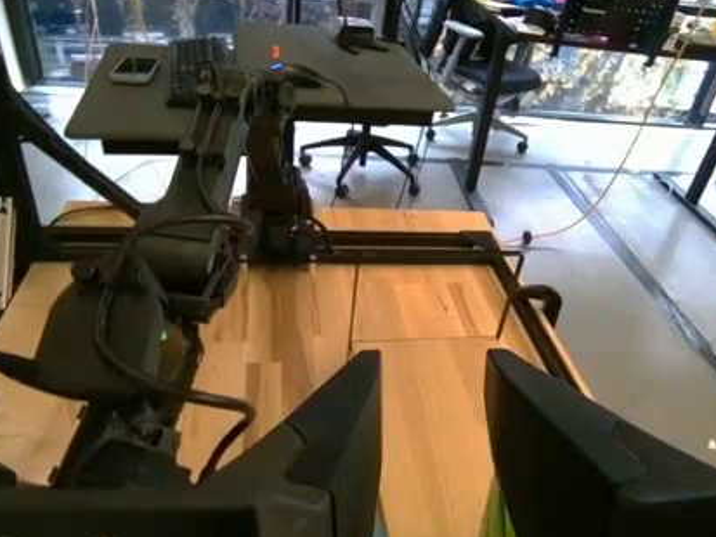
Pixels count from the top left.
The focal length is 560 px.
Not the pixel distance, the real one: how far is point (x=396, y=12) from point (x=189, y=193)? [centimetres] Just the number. 138.2
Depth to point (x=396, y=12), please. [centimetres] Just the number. 162.9
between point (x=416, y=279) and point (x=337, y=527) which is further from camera point (x=416, y=279)
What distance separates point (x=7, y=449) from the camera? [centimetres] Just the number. 60.4
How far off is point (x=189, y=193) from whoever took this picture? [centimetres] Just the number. 45.2
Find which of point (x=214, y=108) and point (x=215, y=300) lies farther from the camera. point (x=214, y=108)
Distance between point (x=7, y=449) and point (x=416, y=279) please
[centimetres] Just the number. 59.9
